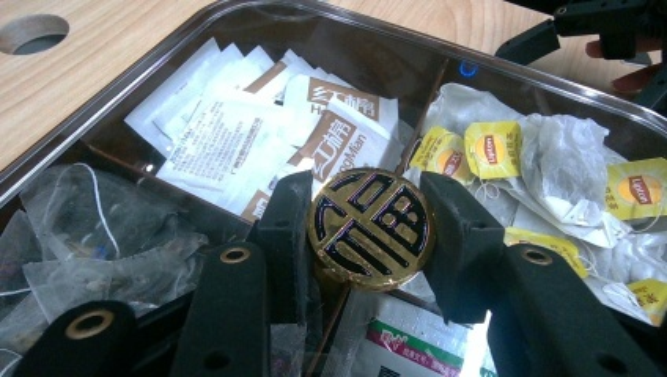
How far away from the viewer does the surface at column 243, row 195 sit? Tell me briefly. That's 149 mm.
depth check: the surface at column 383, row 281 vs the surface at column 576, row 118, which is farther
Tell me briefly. The surface at column 576, row 118, I'd say.
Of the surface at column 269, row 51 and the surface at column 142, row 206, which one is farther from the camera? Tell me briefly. The surface at column 269, row 51 is deeper.
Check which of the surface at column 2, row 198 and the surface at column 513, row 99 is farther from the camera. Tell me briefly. My answer is the surface at column 513, row 99.
